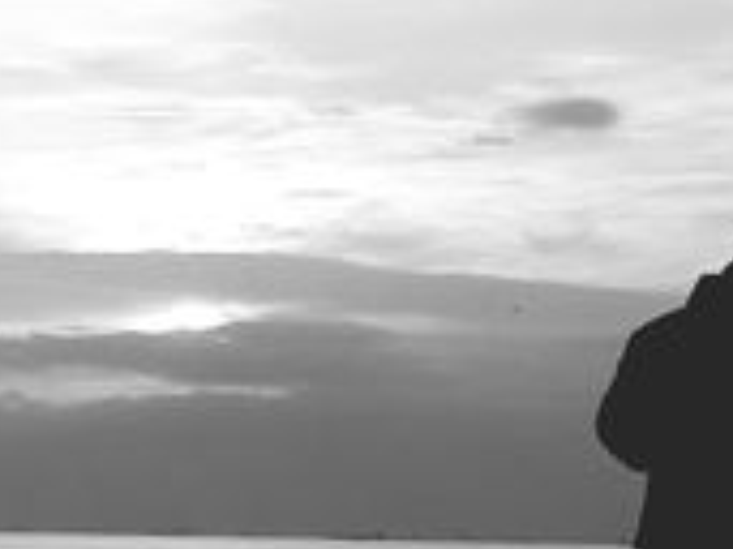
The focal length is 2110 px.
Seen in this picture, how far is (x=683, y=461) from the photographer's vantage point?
1096cm

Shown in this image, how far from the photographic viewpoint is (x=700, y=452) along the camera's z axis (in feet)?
35.8

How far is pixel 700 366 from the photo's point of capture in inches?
428

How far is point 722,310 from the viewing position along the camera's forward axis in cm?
1087

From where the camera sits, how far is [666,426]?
10923 mm

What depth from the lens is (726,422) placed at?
35.7 ft

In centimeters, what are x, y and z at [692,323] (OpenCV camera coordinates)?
(166, 26, 1094)

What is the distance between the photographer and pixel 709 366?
10.9 meters

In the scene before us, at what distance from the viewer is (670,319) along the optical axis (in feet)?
36.4

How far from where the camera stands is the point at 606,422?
11068mm
